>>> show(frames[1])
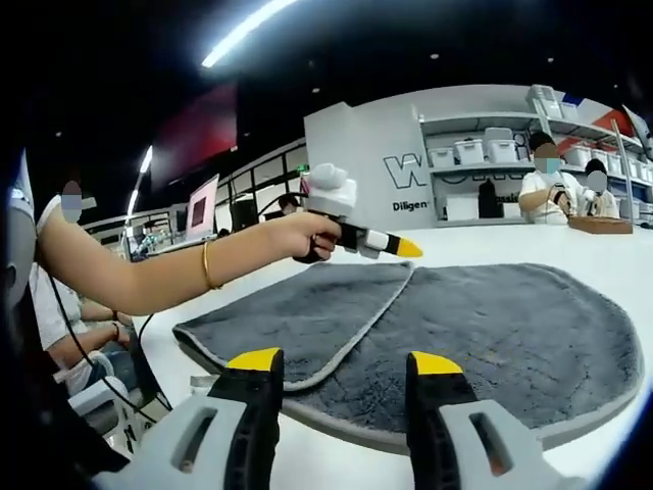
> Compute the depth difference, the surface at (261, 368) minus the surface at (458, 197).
-193.8 cm
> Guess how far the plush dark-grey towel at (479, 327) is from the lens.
15.6 cm
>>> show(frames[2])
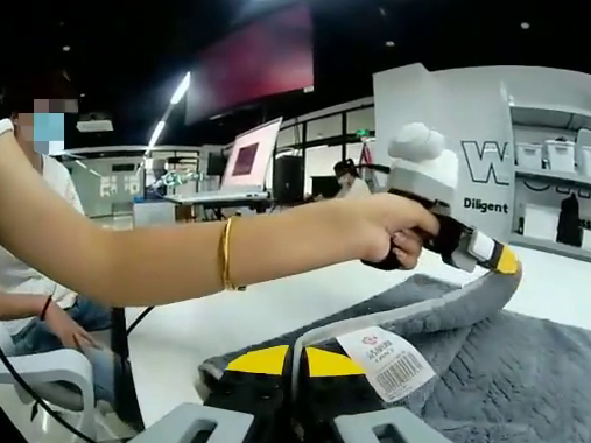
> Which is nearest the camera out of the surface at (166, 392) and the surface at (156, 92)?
The surface at (166, 392)
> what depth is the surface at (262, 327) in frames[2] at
24.2 cm
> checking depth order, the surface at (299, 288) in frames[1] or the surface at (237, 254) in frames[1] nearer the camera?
The surface at (237, 254) in frames[1]
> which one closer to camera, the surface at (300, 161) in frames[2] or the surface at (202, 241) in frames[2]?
The surface at (202, 241) in frames[2]
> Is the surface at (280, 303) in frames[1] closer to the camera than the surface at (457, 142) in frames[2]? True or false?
True
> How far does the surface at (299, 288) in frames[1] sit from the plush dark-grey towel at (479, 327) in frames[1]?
26.3 cm
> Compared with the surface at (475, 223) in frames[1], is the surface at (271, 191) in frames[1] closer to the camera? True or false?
False
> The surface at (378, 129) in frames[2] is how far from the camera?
281.7 cm
